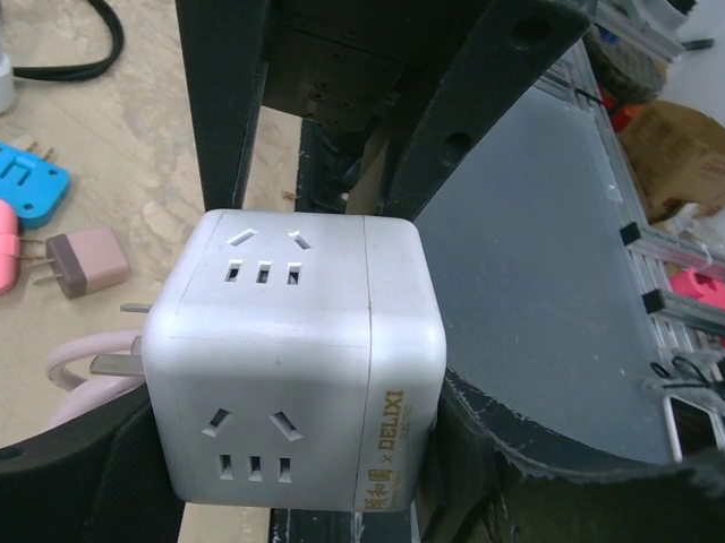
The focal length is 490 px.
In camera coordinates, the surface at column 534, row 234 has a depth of 0.64 meters.
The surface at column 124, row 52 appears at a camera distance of 0.46 meters.
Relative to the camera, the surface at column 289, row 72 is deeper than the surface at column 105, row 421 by 0.07 meters.
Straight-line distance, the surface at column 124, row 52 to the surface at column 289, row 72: 0.41 meters.
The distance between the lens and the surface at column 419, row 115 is 0.12 meters.
